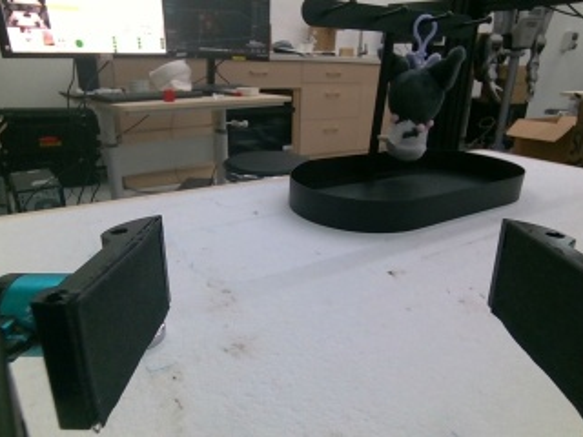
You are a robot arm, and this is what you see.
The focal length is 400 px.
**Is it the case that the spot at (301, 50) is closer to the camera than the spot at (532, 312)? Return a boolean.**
False

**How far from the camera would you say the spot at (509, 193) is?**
Around 0.418 m.

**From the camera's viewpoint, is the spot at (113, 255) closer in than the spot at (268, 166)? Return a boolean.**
True

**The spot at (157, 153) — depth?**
Around 1.828 m.

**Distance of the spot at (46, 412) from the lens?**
Around 0.157 m.

